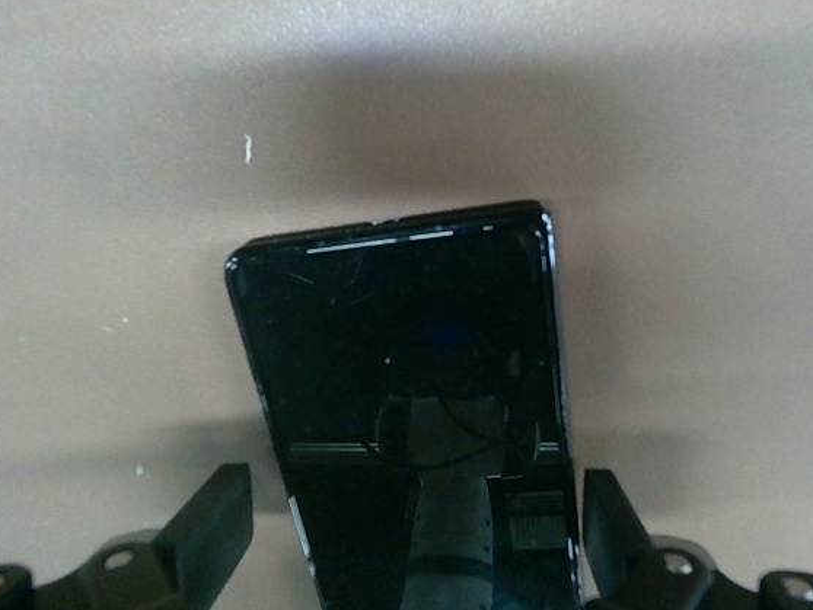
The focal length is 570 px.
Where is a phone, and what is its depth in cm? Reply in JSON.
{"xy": [402, 338], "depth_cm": 12.7}
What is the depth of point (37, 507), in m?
0.153
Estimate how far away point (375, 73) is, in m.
0.116
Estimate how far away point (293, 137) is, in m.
0.120
